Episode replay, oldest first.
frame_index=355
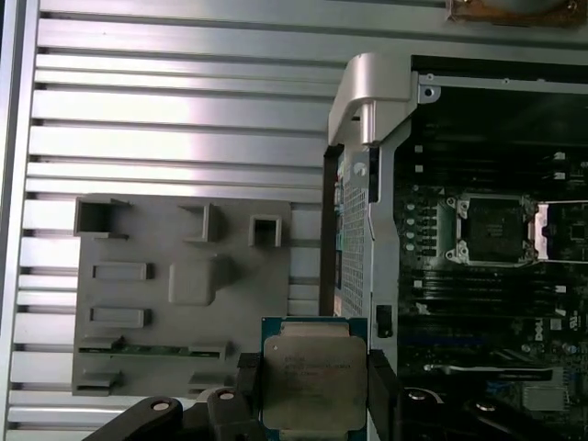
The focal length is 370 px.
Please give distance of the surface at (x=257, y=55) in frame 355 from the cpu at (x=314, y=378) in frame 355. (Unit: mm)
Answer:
359 mm.
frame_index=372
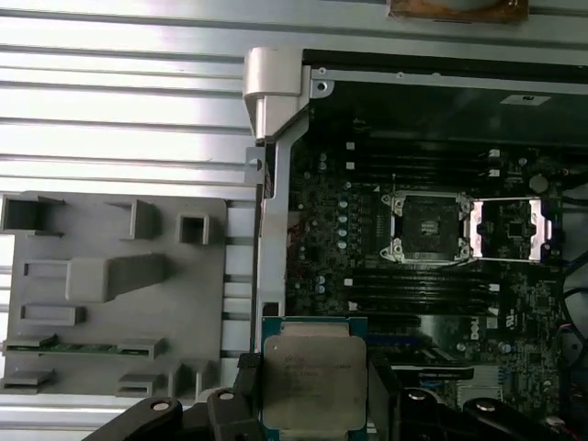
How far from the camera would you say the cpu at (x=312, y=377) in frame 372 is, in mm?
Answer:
149 mm.
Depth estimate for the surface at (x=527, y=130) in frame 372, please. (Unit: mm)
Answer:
334 mm.
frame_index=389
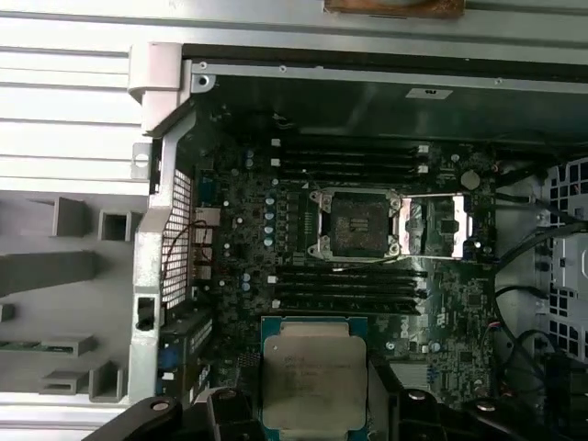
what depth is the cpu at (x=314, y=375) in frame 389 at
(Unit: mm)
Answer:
149 mm.
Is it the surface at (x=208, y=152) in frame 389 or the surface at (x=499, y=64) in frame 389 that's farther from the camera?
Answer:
The surface at (x=208, y=152) in frame 389.
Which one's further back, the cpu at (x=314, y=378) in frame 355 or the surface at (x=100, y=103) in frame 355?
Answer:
The surface at (x=100, y=103) in frame 355.
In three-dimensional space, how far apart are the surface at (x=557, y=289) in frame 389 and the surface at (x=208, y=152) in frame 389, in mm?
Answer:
372 mm.
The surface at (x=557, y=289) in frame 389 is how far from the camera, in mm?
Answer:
370 mm.
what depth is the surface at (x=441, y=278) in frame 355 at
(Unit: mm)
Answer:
372 mm.
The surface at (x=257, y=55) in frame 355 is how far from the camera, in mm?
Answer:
402 mm.
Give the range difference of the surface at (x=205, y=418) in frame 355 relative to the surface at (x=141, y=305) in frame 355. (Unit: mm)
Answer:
-271 mm.
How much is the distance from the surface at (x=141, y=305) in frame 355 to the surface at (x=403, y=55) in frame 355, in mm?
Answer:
331 mm.
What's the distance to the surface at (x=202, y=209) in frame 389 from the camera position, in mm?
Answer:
341 mm.
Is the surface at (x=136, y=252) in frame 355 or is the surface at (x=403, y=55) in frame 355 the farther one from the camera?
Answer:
The surface at (x=136, y=252) in frame 355.
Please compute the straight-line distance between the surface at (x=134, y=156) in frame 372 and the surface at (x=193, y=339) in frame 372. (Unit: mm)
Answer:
205 mm.
